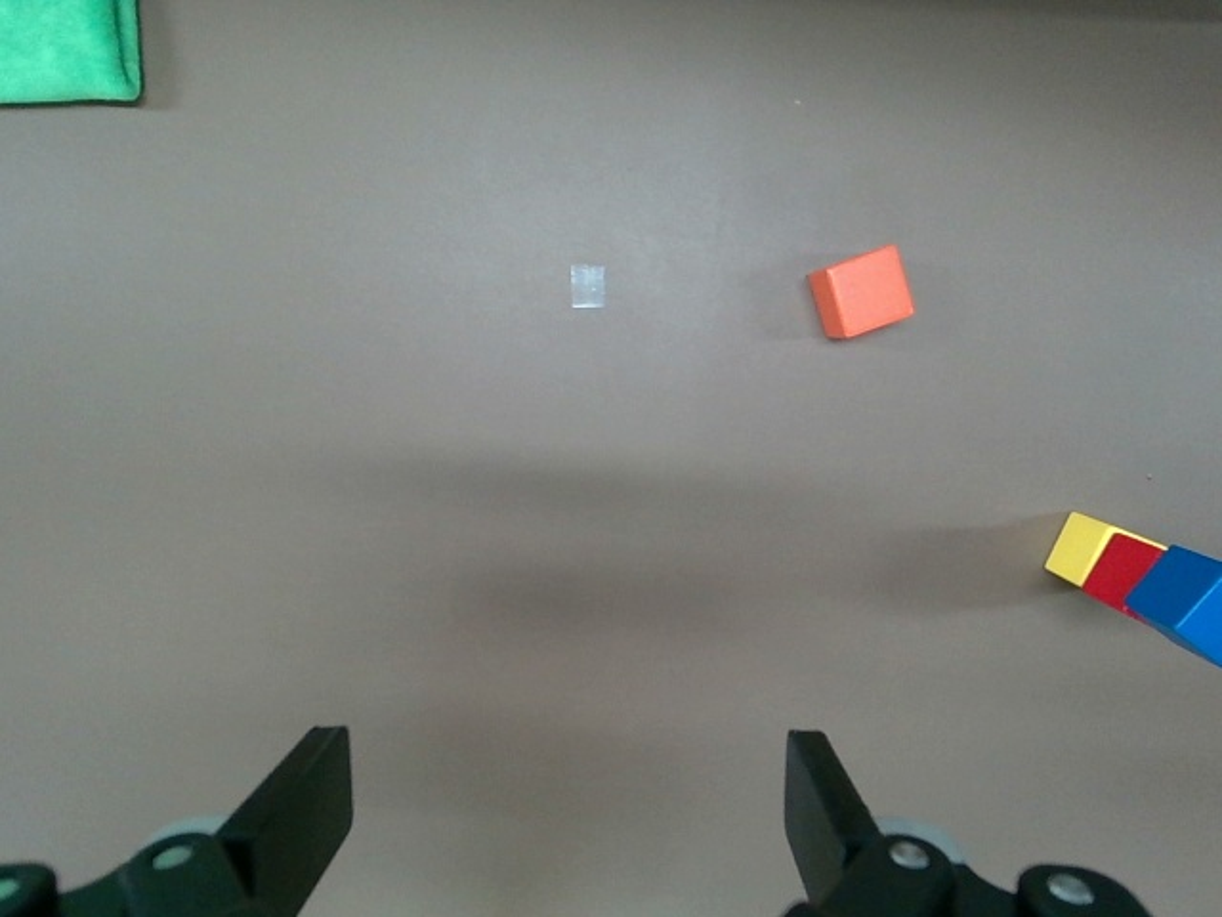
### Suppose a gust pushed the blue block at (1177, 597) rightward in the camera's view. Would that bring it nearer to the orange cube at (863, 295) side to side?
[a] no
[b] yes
[a]

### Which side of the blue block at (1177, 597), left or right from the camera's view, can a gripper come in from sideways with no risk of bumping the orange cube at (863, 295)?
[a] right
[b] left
[a]

